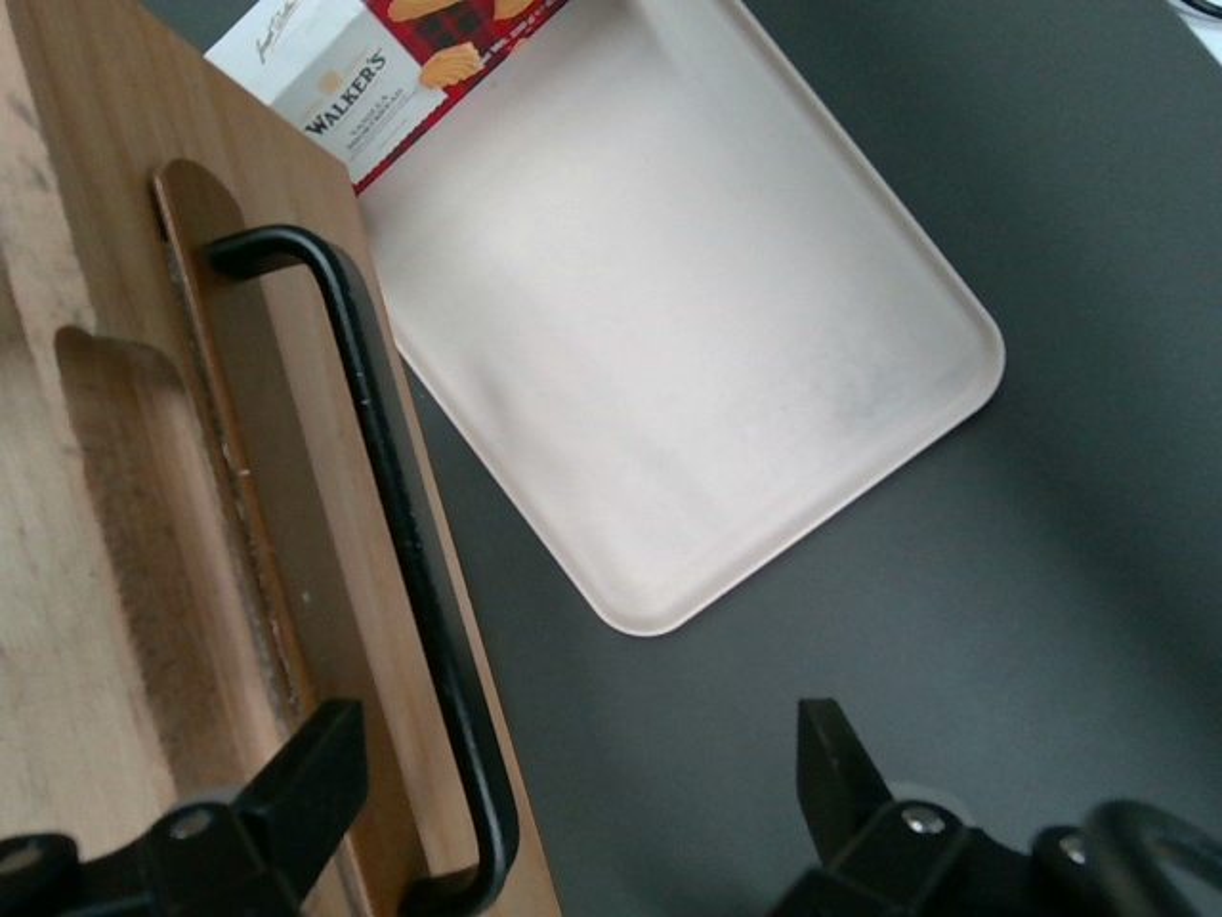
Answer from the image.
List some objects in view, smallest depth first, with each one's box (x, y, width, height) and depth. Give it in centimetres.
red Walkers cookie box: [206, 0, 359, 191]; 36.2 cm
white tray: [363, 0, 641, 636]; 41.6 cm

